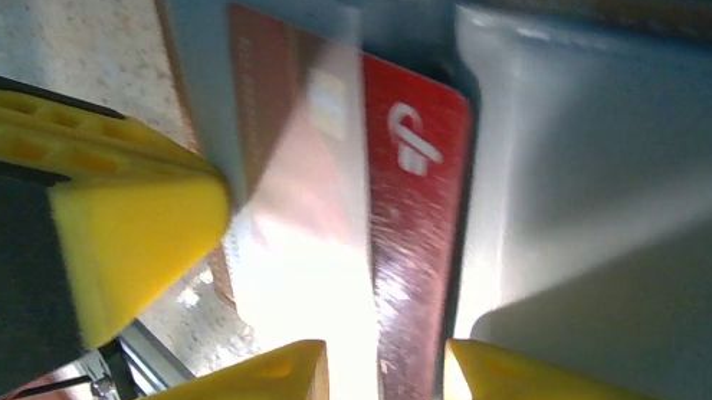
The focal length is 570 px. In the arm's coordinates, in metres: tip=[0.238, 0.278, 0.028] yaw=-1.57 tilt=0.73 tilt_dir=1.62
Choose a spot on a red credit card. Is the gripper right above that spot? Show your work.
Red credit card: at (412, 225)
Where the gripper would land: (437, 320)
Error right in the image ~ -0.006 m
Error up in the image ~ 0.019 m
Image right, in the arm's axes = (cos(yaw), sin(yaw)) = (cos(-1.57), sin(-1.57)) = (0.001, -1.000)
Image up, in the arm's axes = (-sin(yaw), cos(yaw)) = (1.000, 0.001)
Move = error right * image right + error up * image up = -0.006 * (0.001, -1.000) + 0.019 * (1.000, 0.001) = (0.019, 0.006) m
Target = tip + move = (0.238, 0.278) + (0.019, 0.006) = (0.257, 0.284) m
Distance to move = sqrt(0.019**2 + 0.006**2) = 0.01992 m
Lined up (within 0.02 m)? 0.01992 < 0.02, so yes
